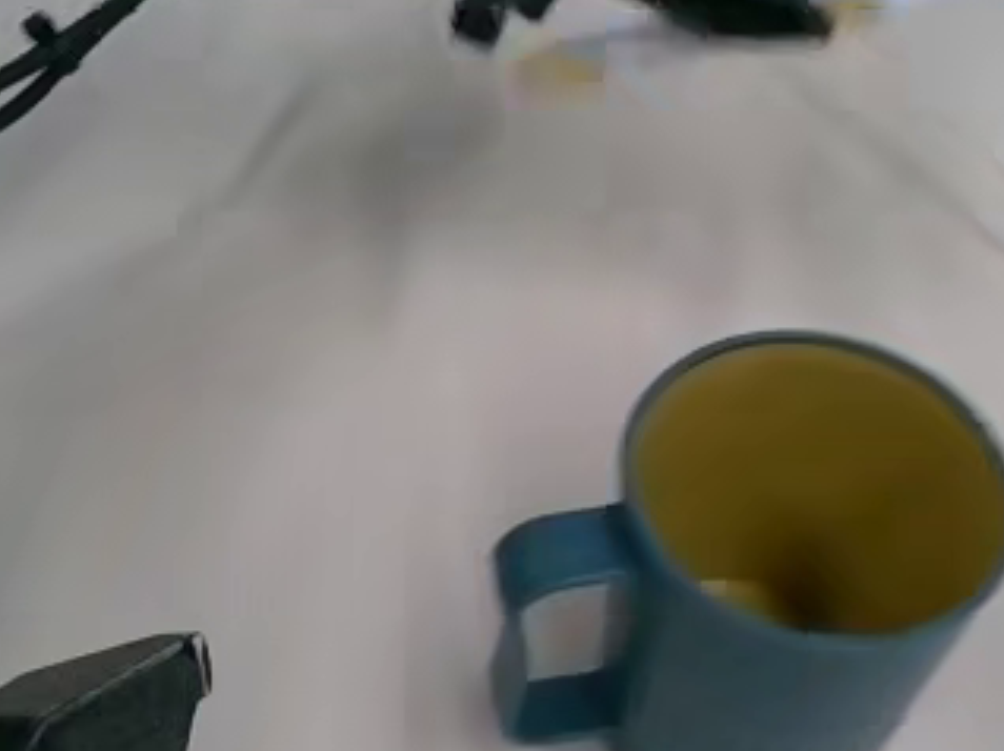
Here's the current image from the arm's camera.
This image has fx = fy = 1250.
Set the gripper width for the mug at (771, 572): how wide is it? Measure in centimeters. 7.2 cm
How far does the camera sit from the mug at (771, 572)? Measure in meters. 0.308 m
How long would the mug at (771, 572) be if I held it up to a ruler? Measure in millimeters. 110 mm
